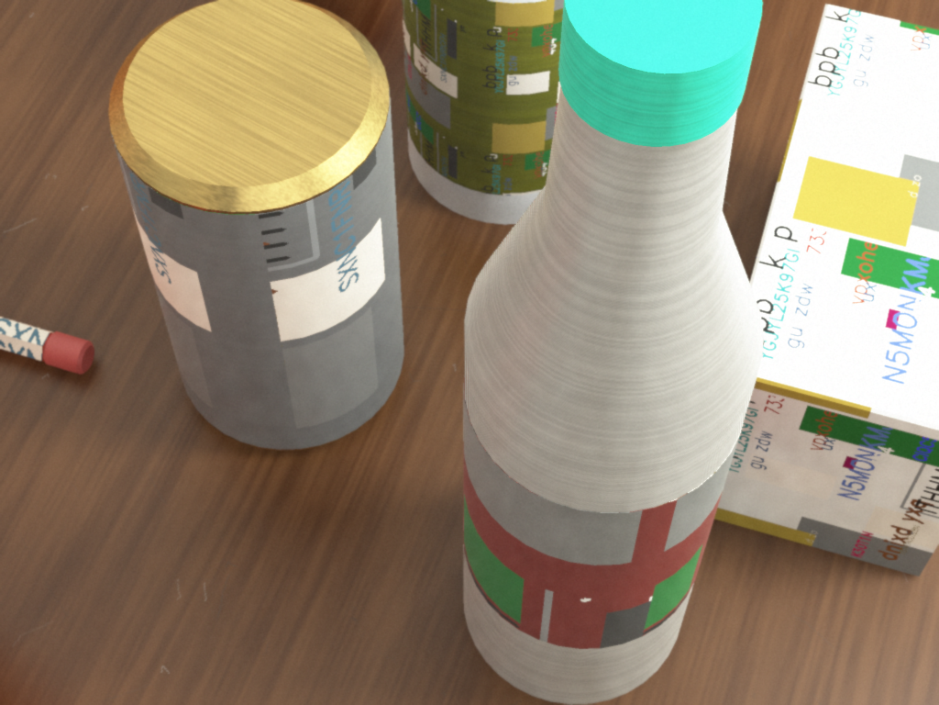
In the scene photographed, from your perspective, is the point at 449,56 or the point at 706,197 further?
the point at 449,56

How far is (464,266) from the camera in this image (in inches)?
19.67

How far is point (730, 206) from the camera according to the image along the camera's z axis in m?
0.512

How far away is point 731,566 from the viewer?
1.468ft

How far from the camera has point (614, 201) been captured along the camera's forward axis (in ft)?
0.872

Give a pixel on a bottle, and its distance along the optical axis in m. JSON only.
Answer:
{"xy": [611, 356], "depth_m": 0.293}

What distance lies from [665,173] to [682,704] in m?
0.209

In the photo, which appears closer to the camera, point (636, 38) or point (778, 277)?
point (636, 38)

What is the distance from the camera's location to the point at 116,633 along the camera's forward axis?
1.431 ft

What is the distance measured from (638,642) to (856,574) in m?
0.083

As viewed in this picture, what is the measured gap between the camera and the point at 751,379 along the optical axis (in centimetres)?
31.6

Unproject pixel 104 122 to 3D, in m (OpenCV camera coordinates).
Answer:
(-0.119, -0.075, 0.529)

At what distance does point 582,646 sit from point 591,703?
4.2 cm

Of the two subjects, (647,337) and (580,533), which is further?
(580,533)

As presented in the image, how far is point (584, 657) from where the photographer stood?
398 mm

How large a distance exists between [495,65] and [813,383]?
12.8cm

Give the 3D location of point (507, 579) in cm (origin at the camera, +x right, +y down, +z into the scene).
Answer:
(0.9, 5.3, 37.5)

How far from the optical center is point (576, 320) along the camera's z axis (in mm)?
291
